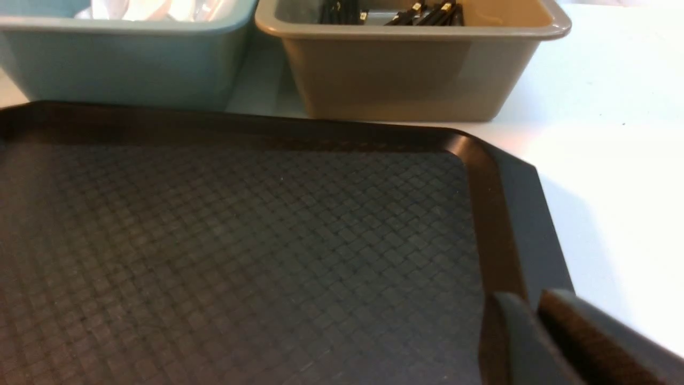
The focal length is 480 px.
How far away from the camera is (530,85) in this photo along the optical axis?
499 millimetres

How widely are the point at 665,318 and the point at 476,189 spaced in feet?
0.467

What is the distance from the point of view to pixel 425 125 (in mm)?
432

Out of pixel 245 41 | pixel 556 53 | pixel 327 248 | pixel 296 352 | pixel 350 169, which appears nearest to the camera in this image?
pixel 296 352

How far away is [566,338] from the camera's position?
0.089m

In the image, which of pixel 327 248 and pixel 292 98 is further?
pixel 292 98

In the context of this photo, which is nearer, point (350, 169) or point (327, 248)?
point (327, 248)

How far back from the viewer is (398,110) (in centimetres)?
41.9

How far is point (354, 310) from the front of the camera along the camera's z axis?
0.279 metres

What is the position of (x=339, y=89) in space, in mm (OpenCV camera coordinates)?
(-11, -90, 389)

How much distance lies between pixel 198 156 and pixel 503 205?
0.231 meters

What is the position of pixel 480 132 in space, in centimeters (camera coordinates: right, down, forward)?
(11.4, -6.1, 42.9)

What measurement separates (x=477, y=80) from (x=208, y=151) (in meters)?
0.222

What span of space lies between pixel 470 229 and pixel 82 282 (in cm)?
24.6

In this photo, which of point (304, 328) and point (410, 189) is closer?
point (304, 328)

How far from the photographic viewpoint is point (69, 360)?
248mm

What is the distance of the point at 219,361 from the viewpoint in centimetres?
25.1

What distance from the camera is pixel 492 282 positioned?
29.7 cm

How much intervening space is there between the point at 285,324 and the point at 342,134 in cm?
18.4

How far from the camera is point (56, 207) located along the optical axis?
328 millimetres

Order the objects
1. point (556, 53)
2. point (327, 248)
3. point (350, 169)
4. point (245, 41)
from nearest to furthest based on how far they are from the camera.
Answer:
point (327, 248) < point (350, 169) < point (245, 41) < point (556, 53)

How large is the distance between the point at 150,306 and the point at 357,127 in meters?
0.212

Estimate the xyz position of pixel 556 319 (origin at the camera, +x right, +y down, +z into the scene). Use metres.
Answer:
(0.040, 0.023, 0.094)
